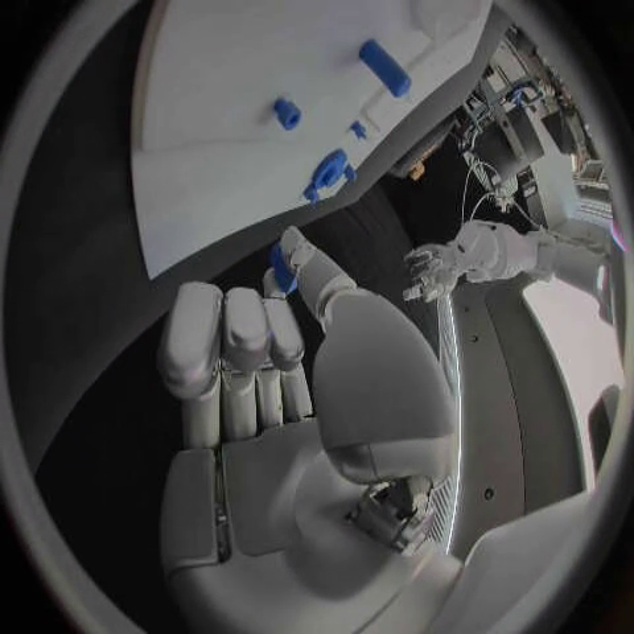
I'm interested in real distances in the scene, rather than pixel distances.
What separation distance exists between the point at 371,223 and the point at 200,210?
5.665ft

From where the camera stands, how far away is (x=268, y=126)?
95 mm

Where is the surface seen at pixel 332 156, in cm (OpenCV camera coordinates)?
(2.7, -17.0, 20.0)

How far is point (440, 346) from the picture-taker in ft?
7.00

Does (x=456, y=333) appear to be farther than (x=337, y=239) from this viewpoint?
Yes

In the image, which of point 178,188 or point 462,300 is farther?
point 462,300

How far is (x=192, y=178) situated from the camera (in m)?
0.09

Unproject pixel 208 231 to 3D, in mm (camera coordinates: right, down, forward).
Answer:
(-103, -67, 152)

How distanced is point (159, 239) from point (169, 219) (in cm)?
1.7

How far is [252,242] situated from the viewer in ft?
0.93

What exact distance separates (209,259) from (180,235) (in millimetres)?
87

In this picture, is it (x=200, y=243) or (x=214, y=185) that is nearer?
(x=214, y=185)

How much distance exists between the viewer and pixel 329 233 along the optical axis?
1.07 meters

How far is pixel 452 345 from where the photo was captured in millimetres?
1991

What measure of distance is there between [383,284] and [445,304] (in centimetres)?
213.2

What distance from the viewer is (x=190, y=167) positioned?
0.261 feet

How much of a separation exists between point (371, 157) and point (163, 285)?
452 millimetres

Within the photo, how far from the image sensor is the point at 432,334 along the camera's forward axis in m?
2.02

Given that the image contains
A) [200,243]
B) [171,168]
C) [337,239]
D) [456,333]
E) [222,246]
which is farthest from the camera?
[456,333]

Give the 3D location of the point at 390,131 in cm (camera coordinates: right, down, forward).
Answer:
(14.7, -27.8, 24.6)

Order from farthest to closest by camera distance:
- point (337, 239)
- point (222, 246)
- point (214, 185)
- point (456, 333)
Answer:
point (456, 333) → point (337, 239) → point (222, 246) → point (214, 185)

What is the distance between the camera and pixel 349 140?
0.653 ft

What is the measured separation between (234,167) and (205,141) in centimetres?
4.0
